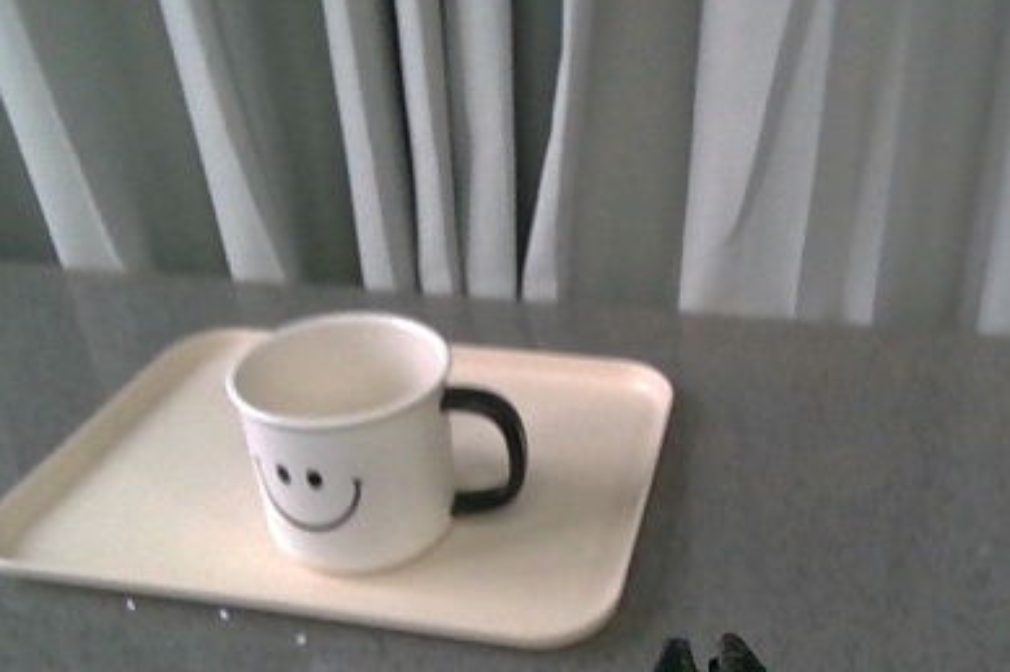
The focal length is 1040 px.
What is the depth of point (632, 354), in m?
0.65
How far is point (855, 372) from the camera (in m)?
0.63
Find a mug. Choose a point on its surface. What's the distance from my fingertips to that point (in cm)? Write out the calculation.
Where the fingertips would meet: at (702, 667), depth ≈ 10.0 cm
Mug: at (323, 450), depth ≈ 41.5 cm
Ahead = object depth − fingertip depth = 41.5 − 10.0 = 31.5 cm
Right of the fingertips ≈ -12.8 cm
Down from the fingertips ≈ -1.7 cm
Total distance = √(ahead² + right² + down²) = √(31.5² + (-12.8)² + (-1.7)²) = 34.0 cm
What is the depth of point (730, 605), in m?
0.45
